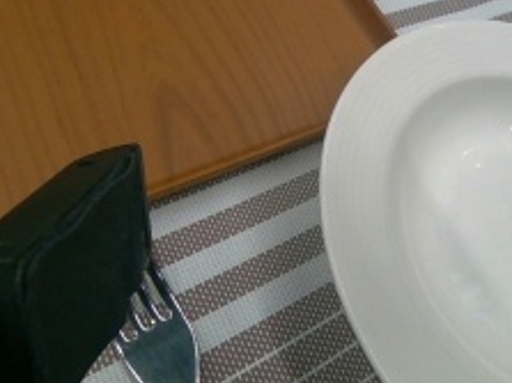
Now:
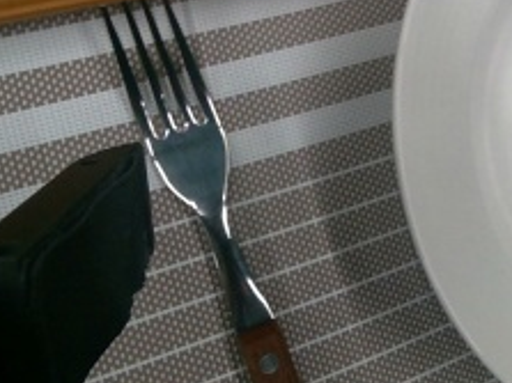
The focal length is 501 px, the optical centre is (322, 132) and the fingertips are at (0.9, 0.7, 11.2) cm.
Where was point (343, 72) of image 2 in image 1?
[284, 246]
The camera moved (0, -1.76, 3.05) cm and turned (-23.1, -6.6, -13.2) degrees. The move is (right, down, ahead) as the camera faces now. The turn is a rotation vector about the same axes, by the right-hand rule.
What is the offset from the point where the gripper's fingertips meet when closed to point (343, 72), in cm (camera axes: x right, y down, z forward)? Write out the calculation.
Same point in image 1: (284, 246)
Lens distortion: small
Without the rotation = (284, 246) rotated by (23.1, 6.6, 13.2) degrees = (341, 38)
Disparity in y = 38 - 72 = -34 px
Pixels from centre = 38 - 132 = -94 px
Depth = (focal length * move down - pixels from centre * move ahead) / disparity = (501 * (-1.76) - (-94) * 3.05) / (-34) = (-881.76 - (-286.7)) / (-34) = -595.06 / (-34) = 17.5 cm
Right of the camera = (x - centre x) * depth / focal length = (343 - 322) * 17.5 / 501 = 0.7 cm
Down from the camera = (y - centre y) * depth / focal length = (72 - 132) * 17.5 / 501 = -2.1 cm
From the fingertips = (right, down, depth) - fingertips = (0.7, -2.1, 17.5) - (0.9, 0.7, 11.2) = (-0.2, -2.8, 6.3) cm
Would closing now pinch that exact spot? no
